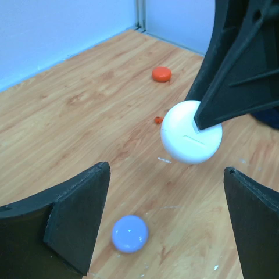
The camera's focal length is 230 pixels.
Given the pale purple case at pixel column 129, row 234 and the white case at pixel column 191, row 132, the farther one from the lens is the pale purple case.
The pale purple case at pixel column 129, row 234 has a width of 4.9cm.
